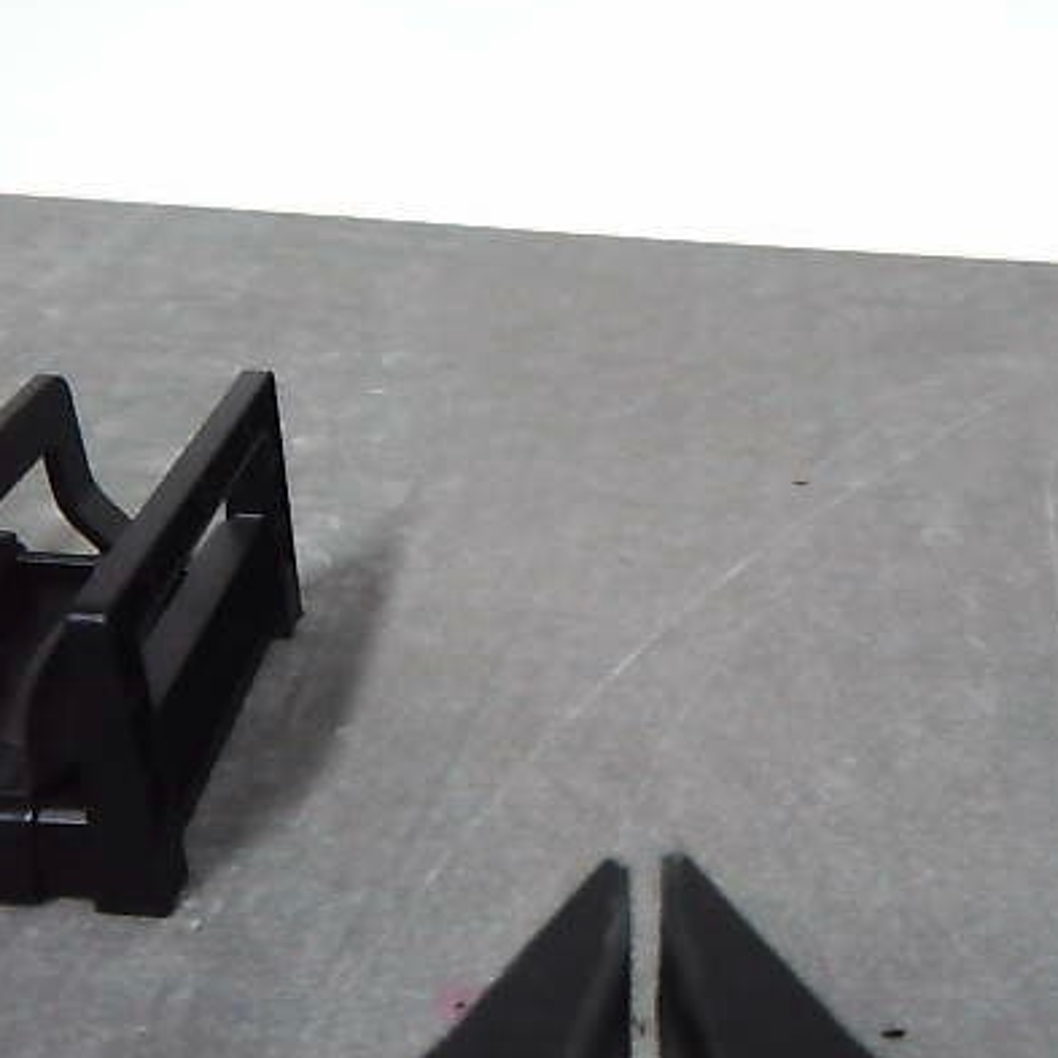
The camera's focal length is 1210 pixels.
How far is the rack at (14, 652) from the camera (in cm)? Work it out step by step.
True span ≈ 12.9 cm
Opposite edges: (22, 900), (32, 378)
Span in the image = √((32 - 22)² + (900 - 378)²) = 522 px
Distance from the camera = focal length × true span / span in the image = 1210 × 12.9 / 522 = 29.9 cm
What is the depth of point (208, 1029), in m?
0.243
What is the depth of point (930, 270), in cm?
68.2
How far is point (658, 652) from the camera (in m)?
0.359
